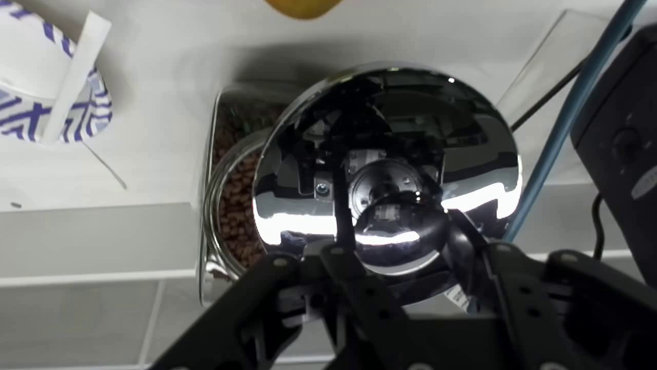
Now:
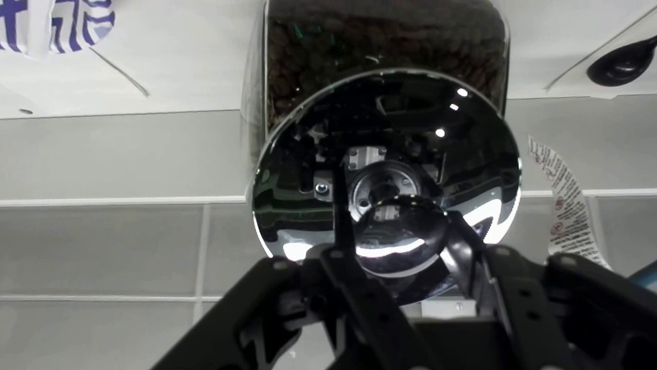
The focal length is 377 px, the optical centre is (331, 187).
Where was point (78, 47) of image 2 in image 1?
[80, 138]
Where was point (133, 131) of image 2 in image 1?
[107, 221]
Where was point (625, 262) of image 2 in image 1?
hidden
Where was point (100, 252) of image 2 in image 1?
[53, 326]
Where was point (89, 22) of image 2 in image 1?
[93, 119]
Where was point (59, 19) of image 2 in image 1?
[71, 120]
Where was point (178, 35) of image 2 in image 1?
[156, 136]
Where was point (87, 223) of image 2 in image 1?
[46, 300]
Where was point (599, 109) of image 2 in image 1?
hidden
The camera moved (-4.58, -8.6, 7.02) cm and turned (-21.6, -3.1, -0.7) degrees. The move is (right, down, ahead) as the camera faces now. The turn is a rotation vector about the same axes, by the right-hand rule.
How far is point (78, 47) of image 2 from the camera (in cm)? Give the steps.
Match in image 1: (80, 138)
Lens distortion: small
Without the rotation = (80, 138) rotated by (21.6, 3.1, 0.7) degrees = (80, -20)
Disparity in y = -20 - 47 = -67 px
Pixels from centre = -20 - 187 = -207 px
Depth = (focal length × move down - pixels from centre × move ahead) / disparity = (377 × (-8.6) - (-207) × 7.02) / (-67) = (-3242.2 - (-1453.14)) / (-67) = -1789.06 / (-67) = 26.7 cm
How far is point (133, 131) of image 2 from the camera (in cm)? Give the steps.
Match in image 1: (107, 221)
Lens distortion: small
Without the rotation = (107, 221) rotated by (21.6, 3.1, 0.7) degrees = (126, 74)
Disparity in y = 74 - 131 = -57 px
Pixels from centre = 74 - 187 = -113 px
Depth = (focal length × move down - pixels from centre × move ahead) / disparity = (377 × (-8.6) - (-113) × 7.02) / (-57) = (-3242.2 - (-793.26)) / (-57) = -2448.94 / (-57) = 43.0 cm
